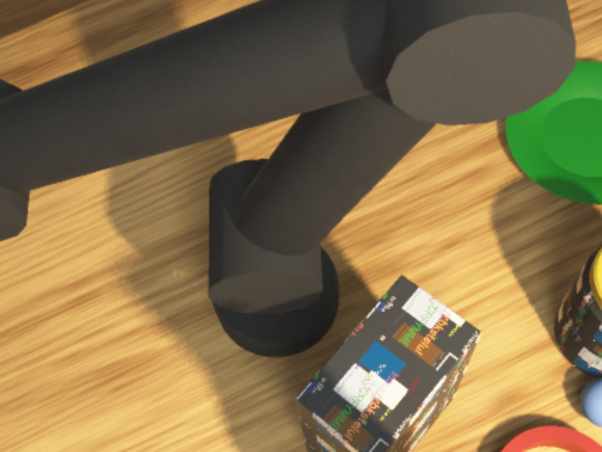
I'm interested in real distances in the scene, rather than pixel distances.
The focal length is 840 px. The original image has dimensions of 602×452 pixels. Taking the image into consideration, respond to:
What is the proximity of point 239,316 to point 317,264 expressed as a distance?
12.3cm

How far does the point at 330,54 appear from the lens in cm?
41.1

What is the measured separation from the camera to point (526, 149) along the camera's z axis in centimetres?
78.6

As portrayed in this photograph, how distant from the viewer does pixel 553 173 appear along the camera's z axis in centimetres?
77.4

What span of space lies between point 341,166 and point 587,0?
50.5 cm

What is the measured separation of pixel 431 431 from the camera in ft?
2.255

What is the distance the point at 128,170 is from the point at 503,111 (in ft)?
1.572

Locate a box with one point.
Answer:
(385, 386)

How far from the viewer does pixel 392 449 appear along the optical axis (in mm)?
546

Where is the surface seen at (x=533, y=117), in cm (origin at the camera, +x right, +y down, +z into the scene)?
(21.6, -10.1, 80.3)

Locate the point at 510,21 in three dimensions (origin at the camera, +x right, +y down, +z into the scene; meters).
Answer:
(0.086, -0.084, 0.355)

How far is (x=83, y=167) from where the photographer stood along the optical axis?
0.516m

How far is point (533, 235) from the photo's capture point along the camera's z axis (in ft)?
2.493

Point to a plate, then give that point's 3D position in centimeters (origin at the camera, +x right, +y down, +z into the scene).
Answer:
(598, 136), at (27.3, -8.2, 79.6)

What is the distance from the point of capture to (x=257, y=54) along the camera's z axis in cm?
42.8
